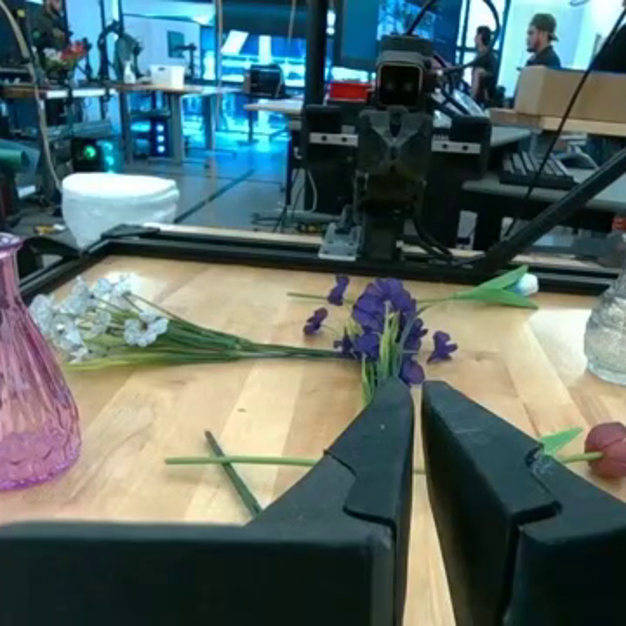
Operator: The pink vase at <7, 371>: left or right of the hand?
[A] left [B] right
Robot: A
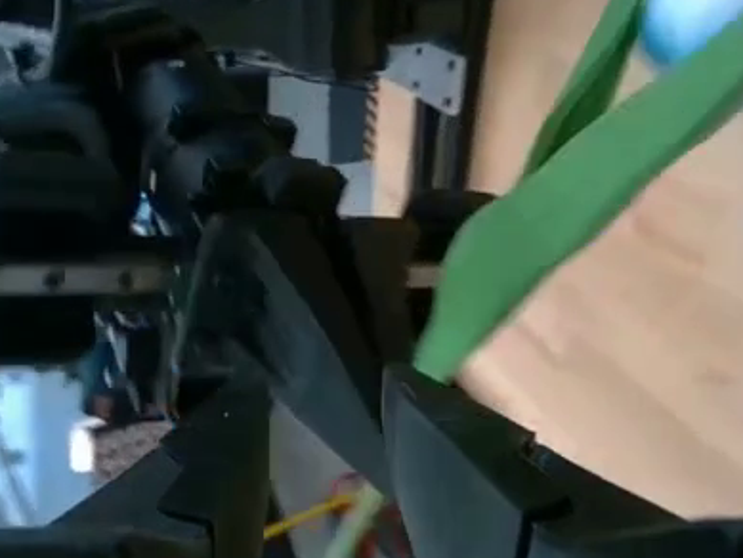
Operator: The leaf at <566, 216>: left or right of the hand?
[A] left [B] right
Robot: B
